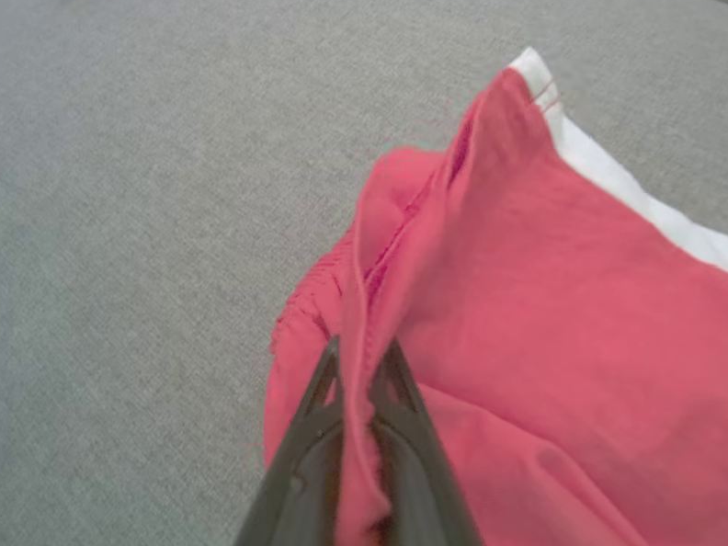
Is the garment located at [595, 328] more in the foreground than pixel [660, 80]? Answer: Yep.
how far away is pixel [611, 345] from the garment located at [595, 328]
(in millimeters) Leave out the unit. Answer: 7
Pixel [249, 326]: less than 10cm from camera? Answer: Nope.
